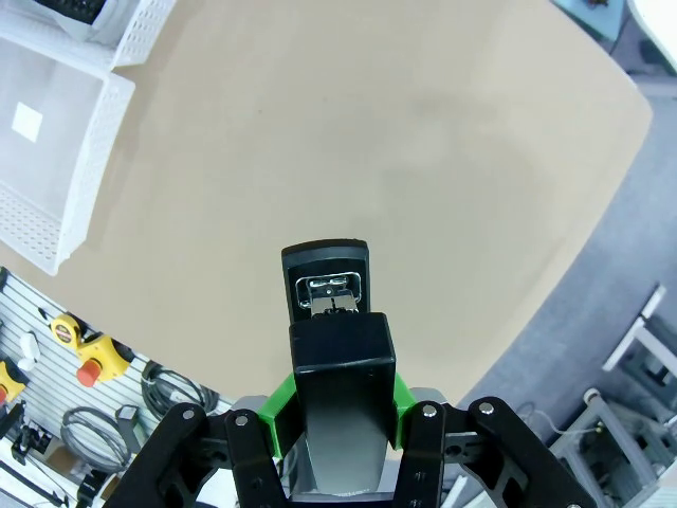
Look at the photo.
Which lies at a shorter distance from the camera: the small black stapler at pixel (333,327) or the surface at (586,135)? The small black stapler at pixel (333,327)
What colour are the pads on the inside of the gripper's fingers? Bright green
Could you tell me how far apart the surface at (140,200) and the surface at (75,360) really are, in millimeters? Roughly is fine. 484 millimetres
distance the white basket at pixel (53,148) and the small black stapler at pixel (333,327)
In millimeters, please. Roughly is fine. 424 millimetres
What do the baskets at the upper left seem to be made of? White plastic
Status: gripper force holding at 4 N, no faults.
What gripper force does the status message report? 4 N
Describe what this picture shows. A gripper with black fingers holds a black stapler over a beige tabletop, with white baskets at one side and cables and yellow control boxes with red buttons nearby.
